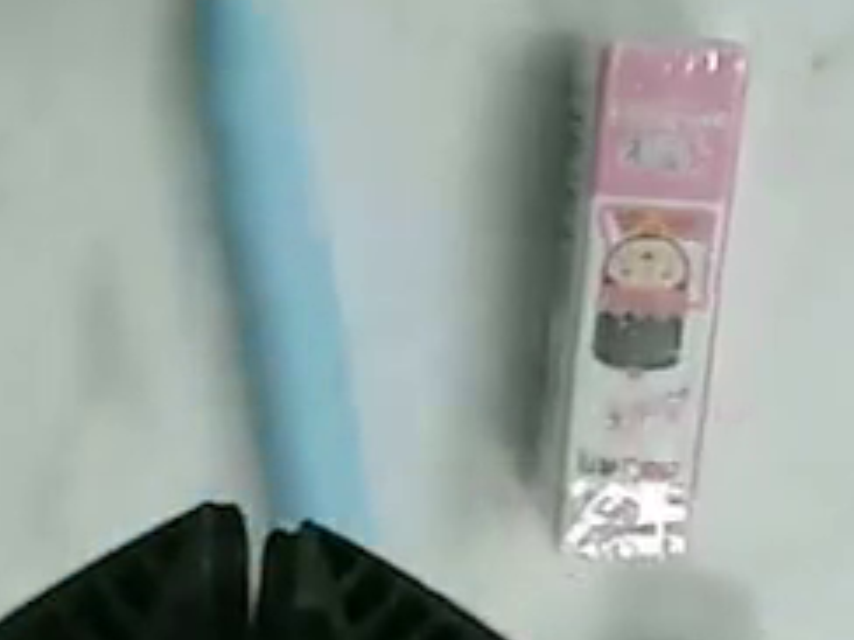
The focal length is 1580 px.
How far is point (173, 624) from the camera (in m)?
0.12
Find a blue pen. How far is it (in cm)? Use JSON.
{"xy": [264, 173], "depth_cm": 21.1}
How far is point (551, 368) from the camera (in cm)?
21.7
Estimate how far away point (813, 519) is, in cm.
22.2
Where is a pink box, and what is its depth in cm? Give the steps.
Position in the image: (663, 106)
Edge pixels: (617, 556), (668, 48)
Size in pixels = sqrt((668 - 617)^2 + (556 - 48)^2) = 511 px
Actual size: about 6.9 cm
Depth = focal length * actual size / size in pixels = 1580 * 6.9 / 511 = 21.3 cm
